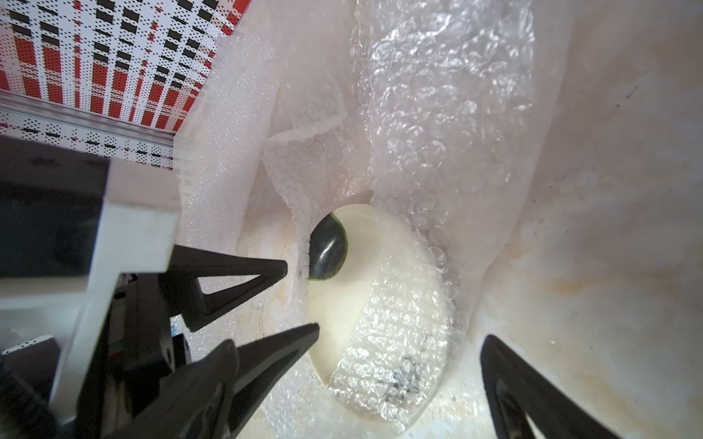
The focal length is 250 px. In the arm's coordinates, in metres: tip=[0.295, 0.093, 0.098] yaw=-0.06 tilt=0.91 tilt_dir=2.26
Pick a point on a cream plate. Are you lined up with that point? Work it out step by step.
Cream plate: at (342, 304)
Going straight down, the gripper lands at: (446, 316)
Gap right in the picture ≈ -0.095 m
Gap up in the picture ≈ -0.005 m, after correcting for the viewing angle (in raw pixels, the point is above the landing spot)
Picture right, in the arm's axes = (cos(yaw), sin(yaw)) = (cos(-0.06), sin(-0.06)) = (0.998, -0.060)
Picture up, in the arm's axes = (-sin(yaw), cos(yaw)) = (0.060, 0.998)
Move = gap right * picture right + gap up * picture up = -0.095 * (0.998, -0.060) + (-0.005) * (0.060, 0.998) = (-0.095, 0.001) m
New position = tip + move = (0.295, 0.093) + (-0.095, 0.001) = (0.200, 0.094) m
Length of the move = sqrt((-0.095)^2 + 0.001^2) = 0.095 m
Lined up (within 0.02 m)? 0.095 >= 0.02, so no
